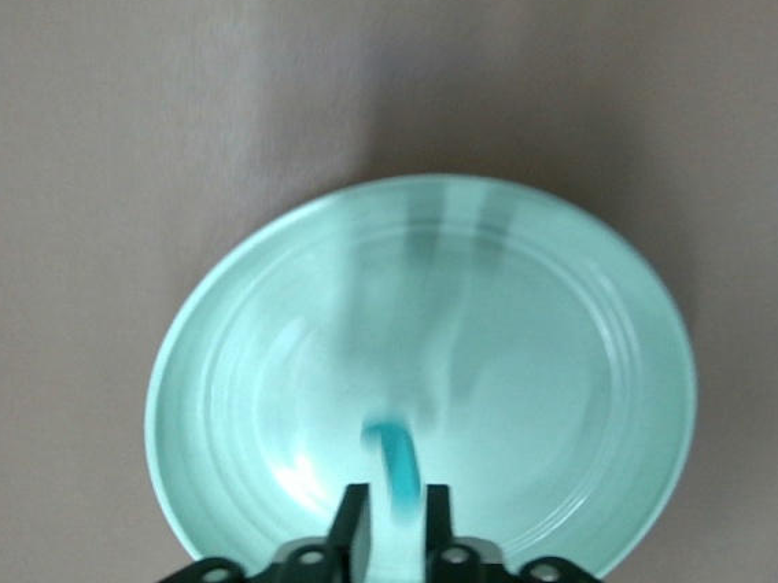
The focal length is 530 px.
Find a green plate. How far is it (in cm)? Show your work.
Pixel: (467, 307)
Endpoints: (154, 482), (677, 317)
Size in the image = √((677 − 154)² + (482 − 317)²) = 548 px
Actual size ≈ 18.8 cm
Depth = focal length × actual size / size in the image = 530 × 18.8 / 548 = 18.2 cm
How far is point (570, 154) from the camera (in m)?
0.187
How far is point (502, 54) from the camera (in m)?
0.174
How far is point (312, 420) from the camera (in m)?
0.207
